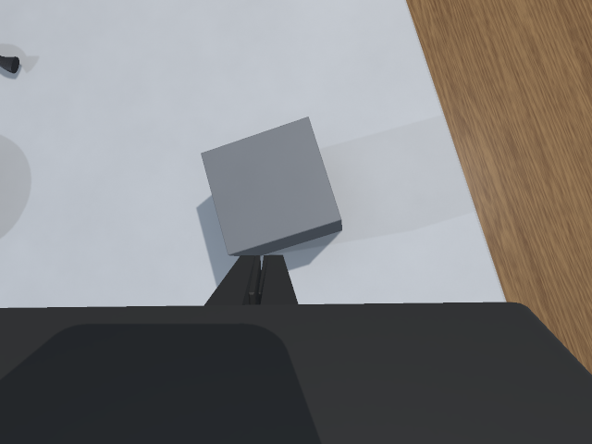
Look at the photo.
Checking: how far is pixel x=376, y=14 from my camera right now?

25.6 cm.

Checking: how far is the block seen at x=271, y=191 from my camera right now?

19.2 cm.

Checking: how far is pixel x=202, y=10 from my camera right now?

27.4 cm.

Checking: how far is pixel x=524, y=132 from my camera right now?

93.6 cm.

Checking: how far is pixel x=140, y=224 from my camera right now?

26.0 cm.

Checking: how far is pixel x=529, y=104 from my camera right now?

94.3 cm.

